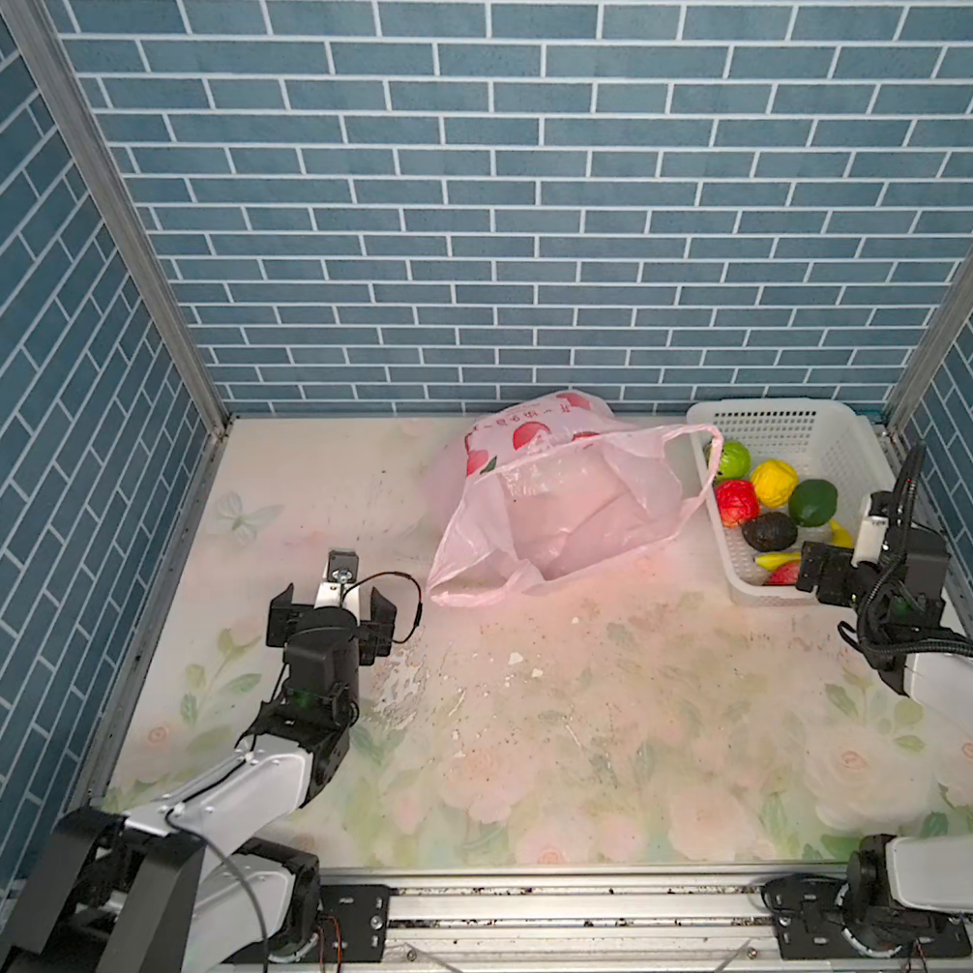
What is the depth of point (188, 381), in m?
1.184
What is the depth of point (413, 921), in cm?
76.5
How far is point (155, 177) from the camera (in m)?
0.939
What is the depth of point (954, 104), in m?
0.879
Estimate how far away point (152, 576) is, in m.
1.086
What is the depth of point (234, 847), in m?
0.537
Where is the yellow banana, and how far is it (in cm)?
(762, 561), 101.7 cm
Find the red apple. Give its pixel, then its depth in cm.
(736, 501), 103.8 cm
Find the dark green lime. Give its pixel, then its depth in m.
(812, 502), 1.068 m
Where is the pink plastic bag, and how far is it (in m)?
(552, 489), 1.133 m
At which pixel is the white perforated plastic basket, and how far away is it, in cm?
(824, 440), 116.1 cm
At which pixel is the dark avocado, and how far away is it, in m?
(770, 532), 1.020 m
